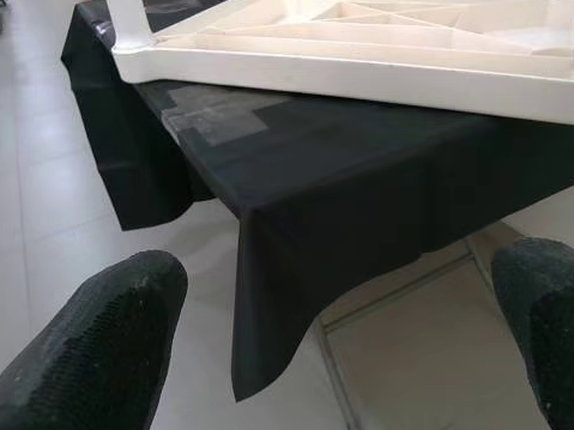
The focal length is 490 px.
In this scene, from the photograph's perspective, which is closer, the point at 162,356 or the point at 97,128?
the point at 162,356

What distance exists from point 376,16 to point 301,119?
215mm

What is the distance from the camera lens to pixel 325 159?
1.239 feet

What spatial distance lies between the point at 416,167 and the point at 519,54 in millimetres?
134

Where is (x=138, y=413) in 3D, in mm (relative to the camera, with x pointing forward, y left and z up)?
(78, 24, -32)

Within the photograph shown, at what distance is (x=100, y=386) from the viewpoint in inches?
2.74

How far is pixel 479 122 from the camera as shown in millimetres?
398

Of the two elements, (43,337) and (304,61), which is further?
(304,61)

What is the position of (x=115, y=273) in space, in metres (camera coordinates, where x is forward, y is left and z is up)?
(0.085, 0.030, -0.010)

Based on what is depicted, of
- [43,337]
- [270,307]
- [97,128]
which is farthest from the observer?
[97,128]

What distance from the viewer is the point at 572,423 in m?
0.073

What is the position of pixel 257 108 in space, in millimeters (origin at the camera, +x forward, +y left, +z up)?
(462, 28, 102)

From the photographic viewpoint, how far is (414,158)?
381mm

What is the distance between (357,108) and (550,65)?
0.160 m

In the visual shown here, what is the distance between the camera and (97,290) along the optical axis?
80mm

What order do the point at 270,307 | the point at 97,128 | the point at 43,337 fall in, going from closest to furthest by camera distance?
the point at 43,337 < the point at 270,307 < the point at 97,128

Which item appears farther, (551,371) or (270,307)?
(270,307)

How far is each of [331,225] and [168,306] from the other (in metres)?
0.281

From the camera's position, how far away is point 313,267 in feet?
1.226

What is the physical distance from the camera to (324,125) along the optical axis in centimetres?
42.1

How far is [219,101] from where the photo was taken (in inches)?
19.22

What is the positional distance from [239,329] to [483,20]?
0.447m

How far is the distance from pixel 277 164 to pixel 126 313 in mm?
304
